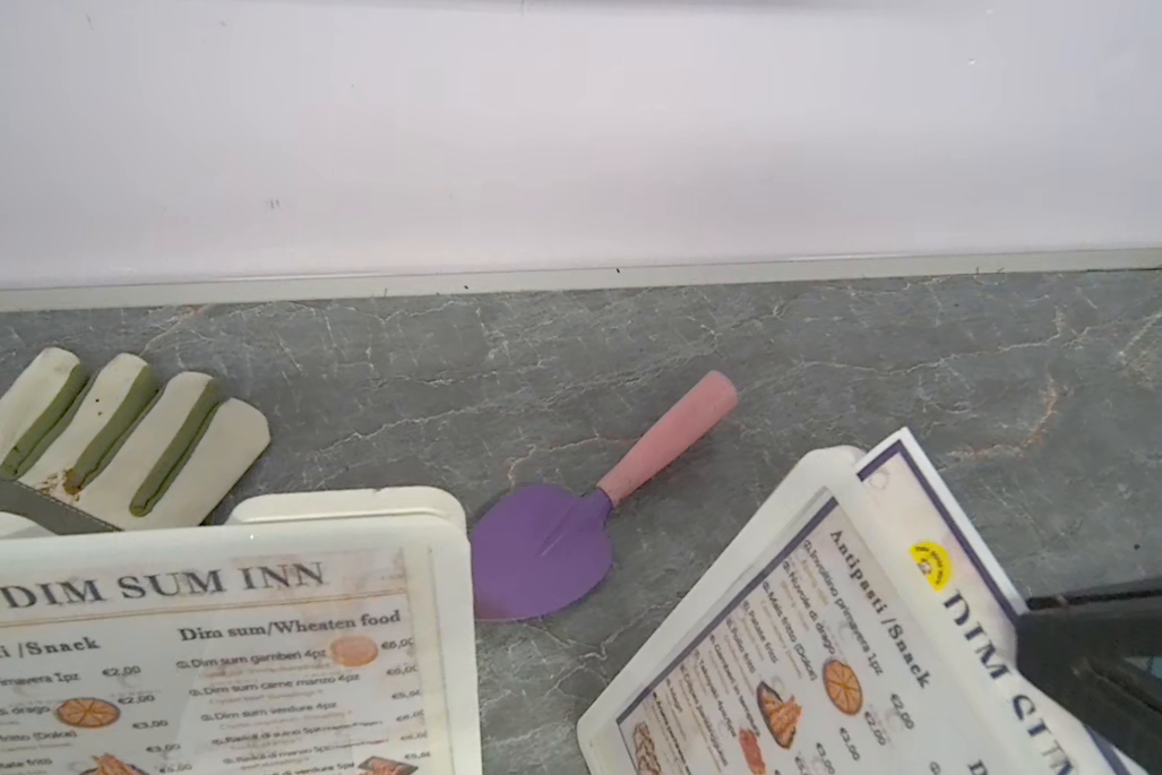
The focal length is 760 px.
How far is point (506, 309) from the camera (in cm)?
53.6
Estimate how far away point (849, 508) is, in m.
0.22
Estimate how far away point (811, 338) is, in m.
0.56
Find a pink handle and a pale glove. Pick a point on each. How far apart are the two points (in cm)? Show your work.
Pink handle: pixel (713, 398), depth ~ 47.3 cm
Pale glove: pixel (86, 455), depth ~ 42.9 cm
Difference across the image ~ 36.1 cm
Depth difference = 47.3 - 42.9 = 4.4 cm
Straight-line distance = sqrt(difference across the image**2 + depth difference**2) = sqrt(36.1**2 + 4.4**2) = 36.4 cm
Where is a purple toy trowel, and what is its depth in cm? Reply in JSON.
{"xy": [539, 544], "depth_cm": 43.9}
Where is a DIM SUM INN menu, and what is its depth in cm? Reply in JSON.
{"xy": [184, 709], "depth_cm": 23.1}
